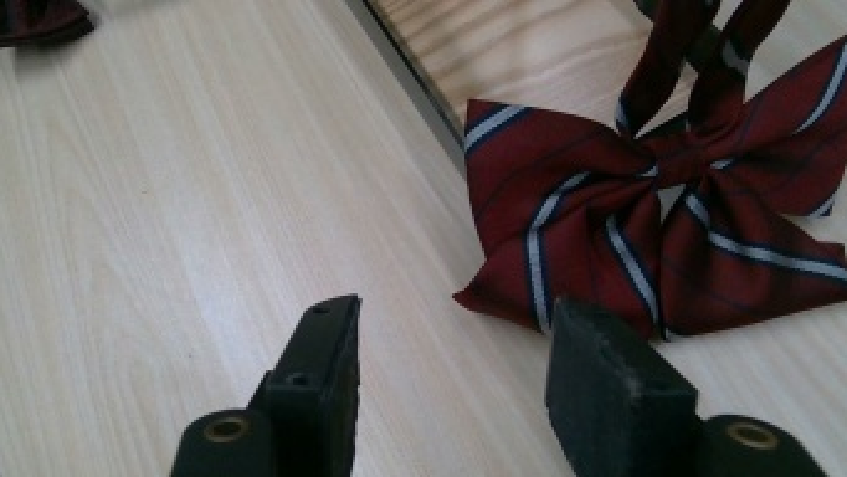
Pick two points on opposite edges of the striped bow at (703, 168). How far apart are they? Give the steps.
Actual span ≈ 13.0 cm
Edges: (467, 165), (842, 170)
Span in pixels = √((842 - 467)² + (170 - 165)²) = 375 px
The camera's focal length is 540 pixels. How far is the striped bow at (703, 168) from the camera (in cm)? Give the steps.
Depth = focal length · actual span / span in pixels = 540 · 13.0 / 375 = 18.7 cm
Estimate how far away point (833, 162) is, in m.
0.181
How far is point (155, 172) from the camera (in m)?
0.248
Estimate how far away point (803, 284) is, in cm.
18.2
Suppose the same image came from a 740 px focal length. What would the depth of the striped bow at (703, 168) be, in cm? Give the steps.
Depth = focal length · actual span / span in pixels = 740 · 13.0 / 375 = 25.7 cm
